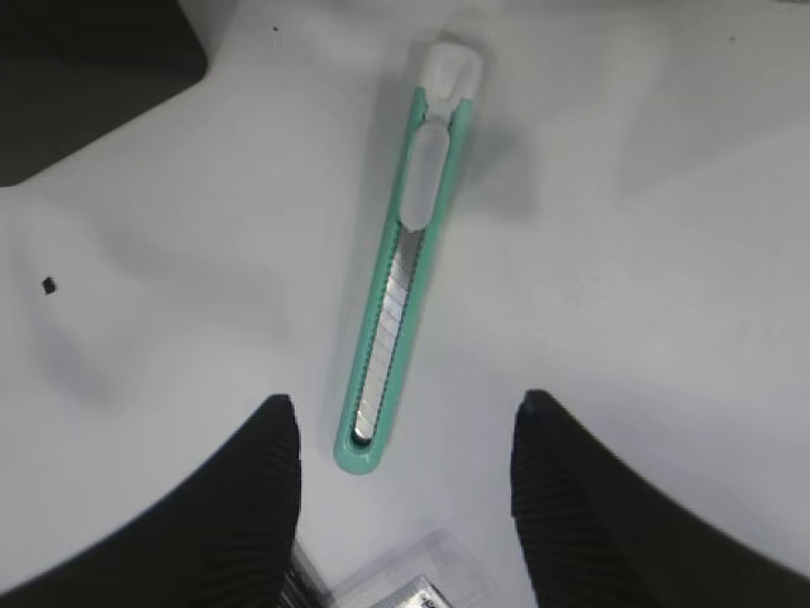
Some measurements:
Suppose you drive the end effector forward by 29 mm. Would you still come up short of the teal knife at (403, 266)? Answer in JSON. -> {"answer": true}
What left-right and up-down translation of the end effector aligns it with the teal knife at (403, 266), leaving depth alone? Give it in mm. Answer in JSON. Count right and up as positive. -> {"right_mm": 2, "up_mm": 4}
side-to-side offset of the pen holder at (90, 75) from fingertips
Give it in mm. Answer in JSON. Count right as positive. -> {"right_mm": -64}
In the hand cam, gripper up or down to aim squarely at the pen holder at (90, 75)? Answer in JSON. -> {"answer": "up"}
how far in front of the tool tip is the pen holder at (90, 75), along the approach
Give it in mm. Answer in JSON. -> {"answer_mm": 39}
